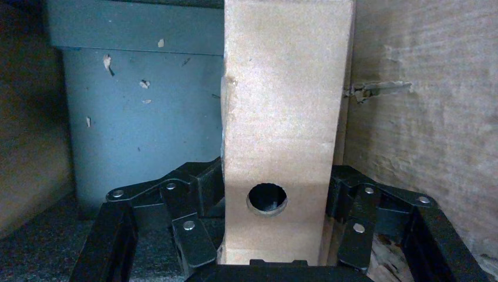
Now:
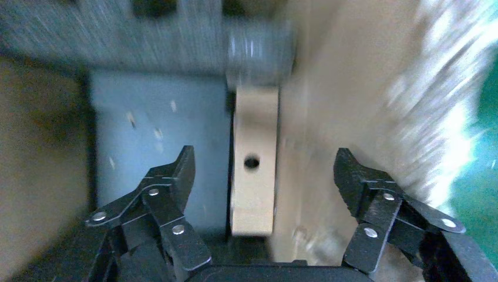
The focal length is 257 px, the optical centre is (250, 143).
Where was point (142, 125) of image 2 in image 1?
[123, 73]
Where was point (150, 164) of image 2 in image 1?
[134, 123]
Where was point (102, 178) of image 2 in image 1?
[76, 139]
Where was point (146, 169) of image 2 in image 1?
[130, 129]
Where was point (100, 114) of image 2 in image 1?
[67, 56]
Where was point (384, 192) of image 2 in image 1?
on the gripper
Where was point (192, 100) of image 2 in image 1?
[186, 40]
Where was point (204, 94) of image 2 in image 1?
[201, 32]
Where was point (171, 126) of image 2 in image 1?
[159, 74]
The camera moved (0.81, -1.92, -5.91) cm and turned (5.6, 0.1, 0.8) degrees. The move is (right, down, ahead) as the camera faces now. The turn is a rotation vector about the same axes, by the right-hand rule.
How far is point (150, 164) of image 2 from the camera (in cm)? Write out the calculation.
Same point in image 1: (134, 123)
Lens distortion: small
Corrected for the turn = (134, 123) rotated by (-5.6, -0.1, -0.8) degrees = (134, 150)
Parallax in x = 134 - 150 = -16 px
Pixels from centre = 134 - 250 = -116 px
Depth = (focal length × move right - pixels from centre × move ahead) / parallax = (257 × 0.81 - (-116) × (-5.91)) / (-16) = (208.17 - 685.56) / (-16) = -477.39 / (-16) = 29.8 cm
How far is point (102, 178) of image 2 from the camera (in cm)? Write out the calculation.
Same point in image 1: (76, 139)
Lens distortion: small
Corrected for the turn = (76, 139) rotated by (-5.6, -0.1, -0.8) degrees = (75, 167)
Parallax in x = 75 - 102 = -27 px
Pixels from centre = 75 - 250 = -175 px
Depth = (focal length × move right - pixels from centre × move ahead) / parallax = (257 × 0.81 - (-175) × (-5.91)) / (-27) = (208.17 - 1034.25) / (-27) = -826.08 / (-27) = 30.6 cm
